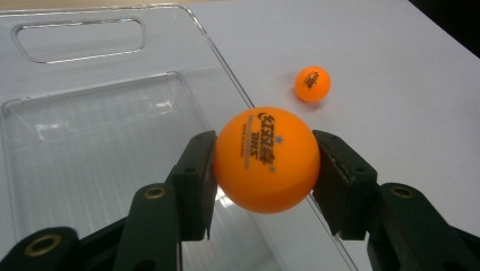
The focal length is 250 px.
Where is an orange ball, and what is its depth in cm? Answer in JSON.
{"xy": [267, 153], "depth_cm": 6.7}
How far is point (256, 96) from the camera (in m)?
0.276
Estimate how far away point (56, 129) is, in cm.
20.0
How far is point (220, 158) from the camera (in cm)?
7.9
